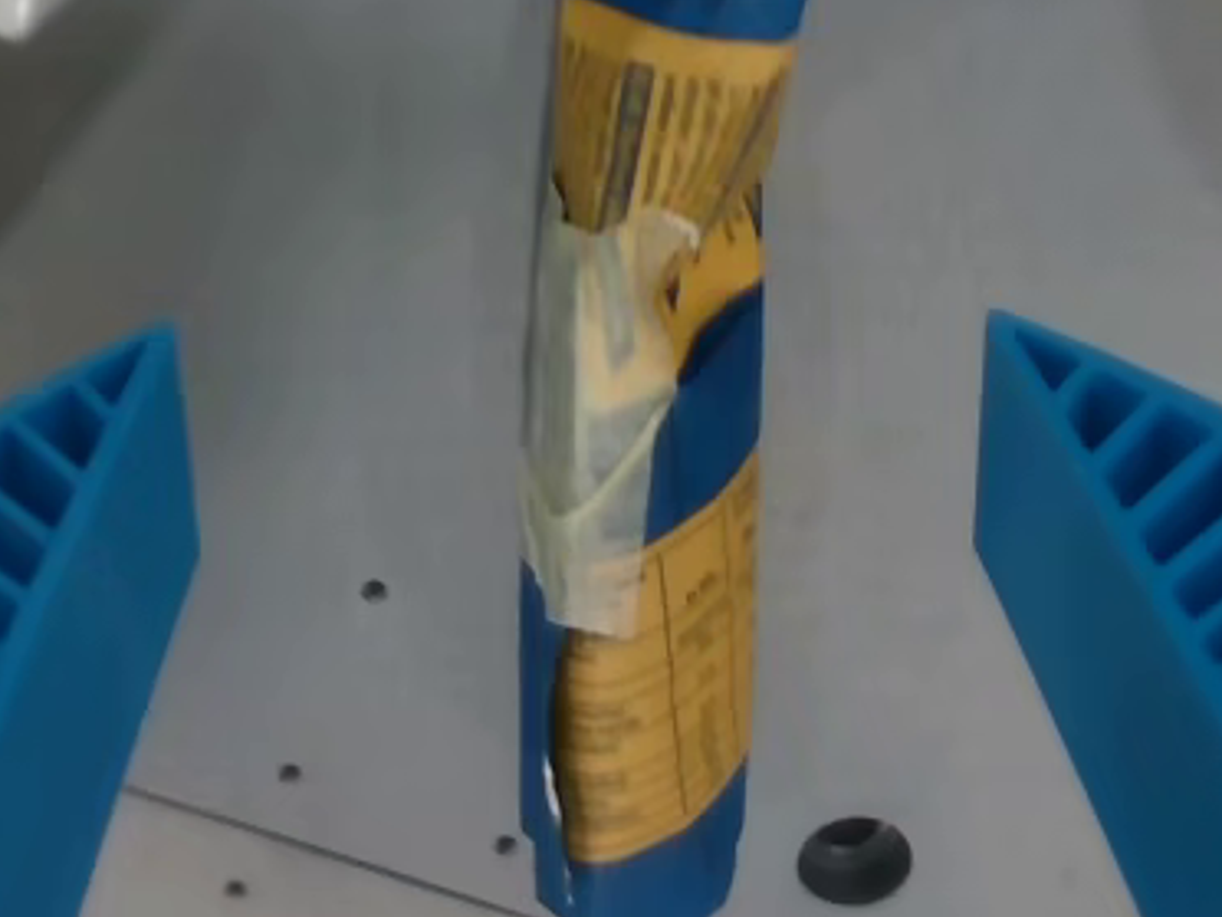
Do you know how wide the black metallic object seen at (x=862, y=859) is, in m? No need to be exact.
0.02

